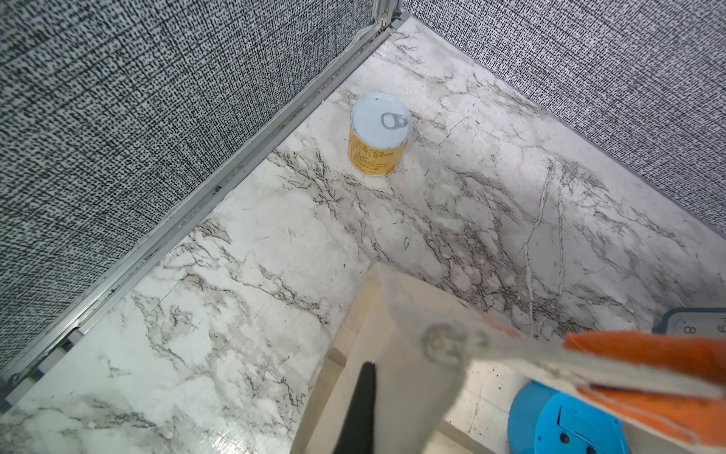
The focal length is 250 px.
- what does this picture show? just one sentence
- it's a close view over a white and grey marbled surface with a yellow-labelled can, a pale open container and some blue and orange things, all in front of grey fabric panels.
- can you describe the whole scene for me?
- a marble-patterned surface is boxed in by grey speckled fabric panels, with a small can with a pull tab standing near the back. in the foreground there's a blurry, pale open container, plus something orange and a round blue object. a grey item with numbers on it is partly visible at the right edge.
- Range to the tin can at (x=379, y=133)? Give it in mm.
- ~292 mm
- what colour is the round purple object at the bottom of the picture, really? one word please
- blue
